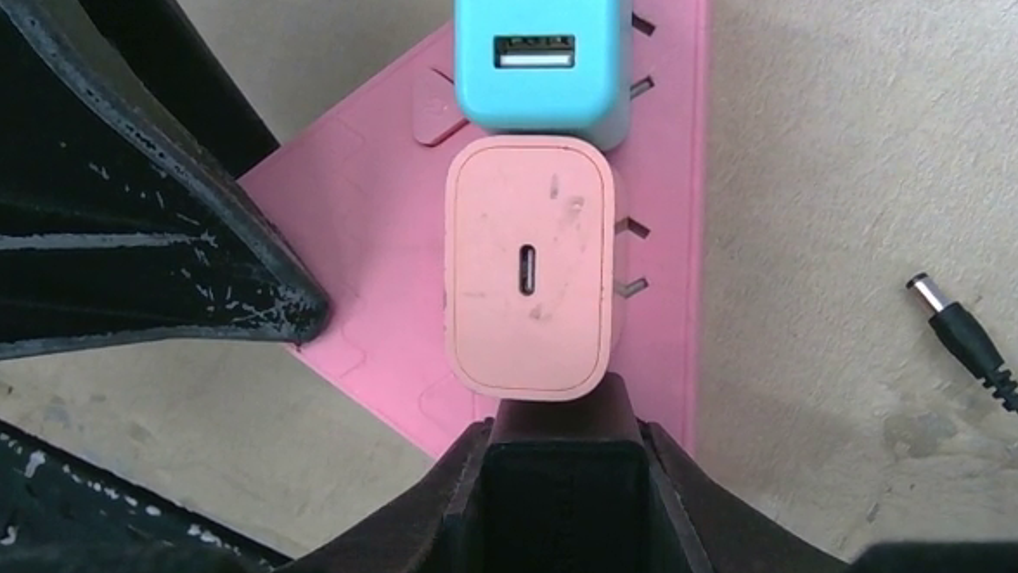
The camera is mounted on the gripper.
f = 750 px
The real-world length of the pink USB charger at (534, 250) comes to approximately forty-two millimetres.
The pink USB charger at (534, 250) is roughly twenty-eight millimetres across.
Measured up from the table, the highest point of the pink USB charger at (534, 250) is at seventy-eight millimetres.
